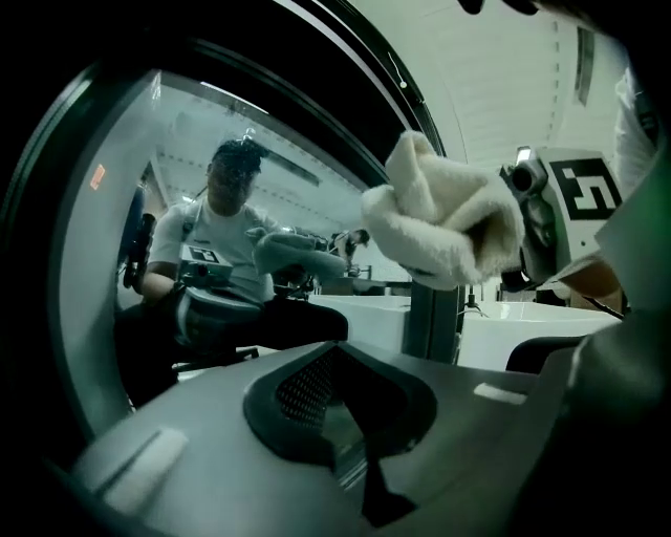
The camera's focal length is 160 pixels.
[INFO] distance camera to the spot at pixel (305, 369): 8 centimeters
[INFO] viewer distance to the spot at pixel (431, 310): 52 centimeters
[INFO] the spot at pixel (399, 189) distance to camera: 7 centimeters
[INFO] the spot at pixel (449, 261) → the spot at pixel (477, 216) length: 3 centimeters
[INFO] the spot at pixel (471, 254) distance from viewpoint: 7 centimeters
[INFO] the spot at pixel (449, 261) distance to camera: 7 centimeters
[INFO] depth to the spot at pixel (472, 218): 6 centimeters
